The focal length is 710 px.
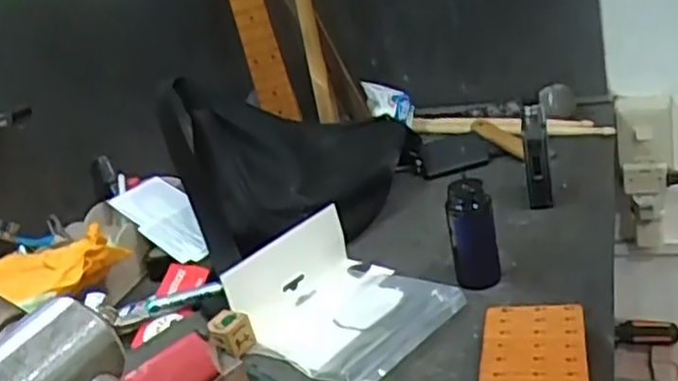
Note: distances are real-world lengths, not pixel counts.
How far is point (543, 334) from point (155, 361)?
276mm

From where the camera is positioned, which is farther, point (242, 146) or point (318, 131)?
point (318, 131)

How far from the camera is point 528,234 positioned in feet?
2.376

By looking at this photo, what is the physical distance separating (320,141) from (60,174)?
1.017 feet

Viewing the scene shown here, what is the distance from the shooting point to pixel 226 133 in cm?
77.7

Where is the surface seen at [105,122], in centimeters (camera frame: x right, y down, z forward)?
(-30.5, -8.9, 92.9)

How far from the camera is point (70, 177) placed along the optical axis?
33.92 inches

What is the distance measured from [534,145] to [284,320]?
1.041ft

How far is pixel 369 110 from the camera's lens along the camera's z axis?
1.058 meters

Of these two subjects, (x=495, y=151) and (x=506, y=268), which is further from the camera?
(x=495, y=151)

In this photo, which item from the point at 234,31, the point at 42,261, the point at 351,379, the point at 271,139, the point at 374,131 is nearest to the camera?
the point at 351,379

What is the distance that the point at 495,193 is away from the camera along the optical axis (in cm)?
82.6

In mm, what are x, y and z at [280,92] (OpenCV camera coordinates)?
(-94, -158, 1142)

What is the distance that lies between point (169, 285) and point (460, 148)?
16.95 inches

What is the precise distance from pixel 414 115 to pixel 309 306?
48.5cm

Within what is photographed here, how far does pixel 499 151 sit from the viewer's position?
0.943m

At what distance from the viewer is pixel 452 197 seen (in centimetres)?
62.5

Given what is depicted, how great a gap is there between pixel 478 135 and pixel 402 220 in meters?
0.245

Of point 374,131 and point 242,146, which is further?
point 374,131

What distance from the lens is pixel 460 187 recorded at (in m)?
0.619

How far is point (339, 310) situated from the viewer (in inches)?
27.57

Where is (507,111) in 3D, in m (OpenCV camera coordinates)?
(0.248, -0.117, 1.047)

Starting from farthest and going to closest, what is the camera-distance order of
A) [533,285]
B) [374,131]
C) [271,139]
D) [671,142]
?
1. [671,142]
2. [374,131]
3. [271,139]
4. [533,285]
